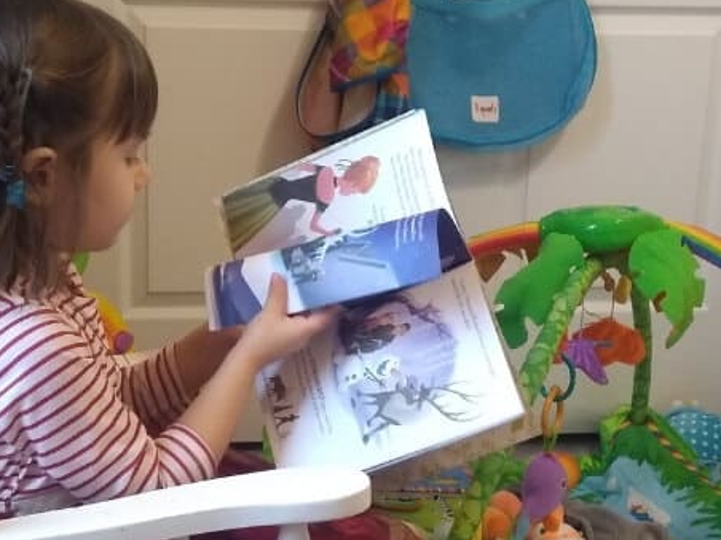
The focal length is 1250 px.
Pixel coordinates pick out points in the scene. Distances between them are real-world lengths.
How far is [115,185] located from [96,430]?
19 centimetres

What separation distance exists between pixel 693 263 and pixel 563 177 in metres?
0.67

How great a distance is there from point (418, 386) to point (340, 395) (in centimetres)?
7

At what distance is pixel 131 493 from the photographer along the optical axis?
863 millimetres

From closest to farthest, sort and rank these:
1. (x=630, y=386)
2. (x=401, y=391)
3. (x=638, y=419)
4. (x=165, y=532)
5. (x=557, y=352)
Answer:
(x=165, y=532) < (x=401, y=391) < (x=557, y=352) < (x=638, y=419) < (x=630, y=386)

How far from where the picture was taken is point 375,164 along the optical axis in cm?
97

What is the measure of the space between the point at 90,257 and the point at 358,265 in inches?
41.6

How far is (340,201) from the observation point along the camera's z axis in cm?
97

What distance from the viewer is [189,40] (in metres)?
1.82

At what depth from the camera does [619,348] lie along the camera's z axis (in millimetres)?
1494

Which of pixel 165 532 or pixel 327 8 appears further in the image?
pixel 327 8

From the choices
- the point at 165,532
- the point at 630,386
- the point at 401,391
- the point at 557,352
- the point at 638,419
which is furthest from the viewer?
the point at 630,386

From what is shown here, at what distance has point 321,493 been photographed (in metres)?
0.75

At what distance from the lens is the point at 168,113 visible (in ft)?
6.05

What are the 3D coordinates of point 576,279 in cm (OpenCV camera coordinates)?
(22, 1, 127)

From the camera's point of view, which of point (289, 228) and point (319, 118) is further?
point (319, 118)

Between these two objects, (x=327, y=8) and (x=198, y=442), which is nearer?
(x=198, y=442)

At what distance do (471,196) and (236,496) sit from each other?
48.9 inches

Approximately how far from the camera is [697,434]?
1.91 metres

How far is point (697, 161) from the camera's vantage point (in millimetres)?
2000

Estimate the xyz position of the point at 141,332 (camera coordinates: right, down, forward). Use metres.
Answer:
(-0.35, 0.10, 1.95)

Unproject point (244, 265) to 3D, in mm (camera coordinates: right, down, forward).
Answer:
(-88, -4, 948)

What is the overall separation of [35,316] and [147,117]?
18cm
